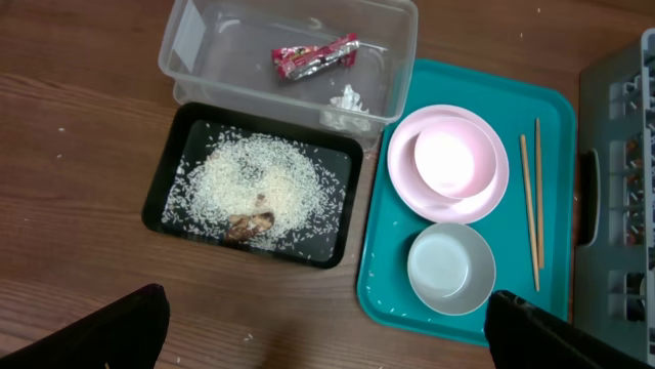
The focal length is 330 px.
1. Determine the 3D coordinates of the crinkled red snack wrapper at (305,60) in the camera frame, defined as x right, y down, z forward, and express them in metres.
(-0.033, -0.181, 0.485)
